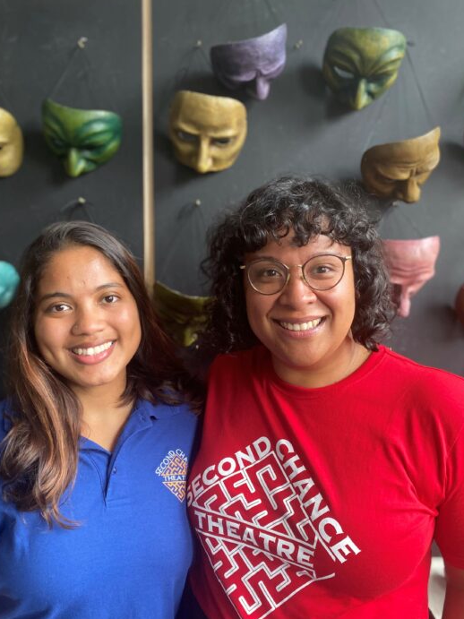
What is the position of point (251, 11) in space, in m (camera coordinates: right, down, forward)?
(0.05, -0.72, 1.25)

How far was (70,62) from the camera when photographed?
1244 mm

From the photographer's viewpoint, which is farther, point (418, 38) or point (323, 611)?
point (418, 38)

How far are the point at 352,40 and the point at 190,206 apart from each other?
0.51 metres

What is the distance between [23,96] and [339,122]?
774 mm

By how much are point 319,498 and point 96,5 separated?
47.6 inches

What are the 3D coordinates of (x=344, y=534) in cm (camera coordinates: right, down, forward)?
(15, 29, 66)

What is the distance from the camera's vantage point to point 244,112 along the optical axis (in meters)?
1.19

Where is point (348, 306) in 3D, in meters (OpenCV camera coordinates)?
(0.16, 0.00, 0.70)

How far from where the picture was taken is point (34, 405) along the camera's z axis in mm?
731

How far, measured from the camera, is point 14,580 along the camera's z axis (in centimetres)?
67

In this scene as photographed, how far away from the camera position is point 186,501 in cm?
77

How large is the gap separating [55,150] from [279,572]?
3.29ft

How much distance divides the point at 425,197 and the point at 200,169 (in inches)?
22.5

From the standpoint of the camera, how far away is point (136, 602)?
69cm

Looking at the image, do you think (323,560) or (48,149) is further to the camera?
(48,149)

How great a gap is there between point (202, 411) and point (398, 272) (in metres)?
0.63

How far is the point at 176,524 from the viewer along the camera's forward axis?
74 cm

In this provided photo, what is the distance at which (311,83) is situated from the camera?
127 centimetres

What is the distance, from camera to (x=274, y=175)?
1.28m

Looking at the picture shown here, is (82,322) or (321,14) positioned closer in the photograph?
(82,322)
